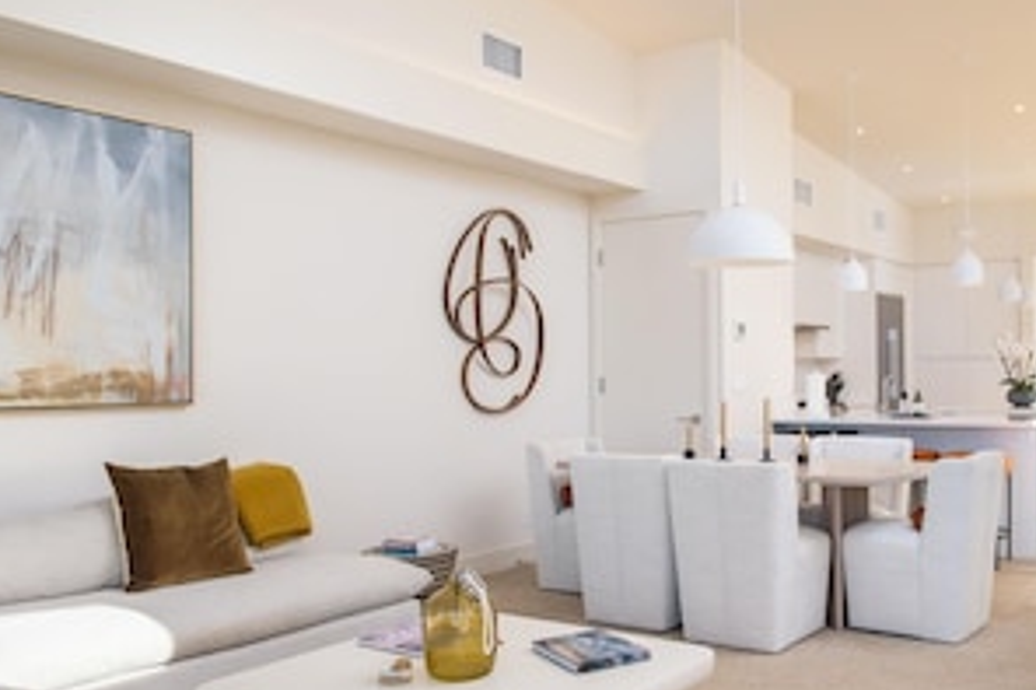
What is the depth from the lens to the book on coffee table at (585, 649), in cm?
322.9
